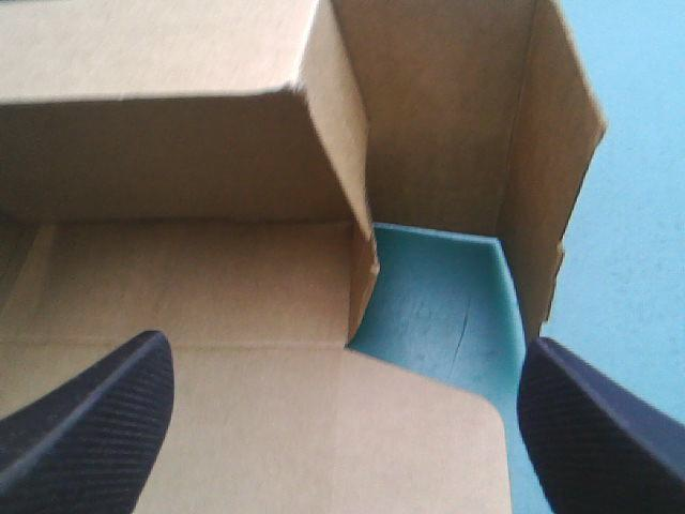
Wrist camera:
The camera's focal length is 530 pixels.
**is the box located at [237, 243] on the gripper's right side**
No

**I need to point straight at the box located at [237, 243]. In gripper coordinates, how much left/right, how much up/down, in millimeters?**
It's 84 mm to the left and 82 mm down in the gripper's frame.

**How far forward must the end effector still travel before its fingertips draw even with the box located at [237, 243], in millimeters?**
It's 281 mm.

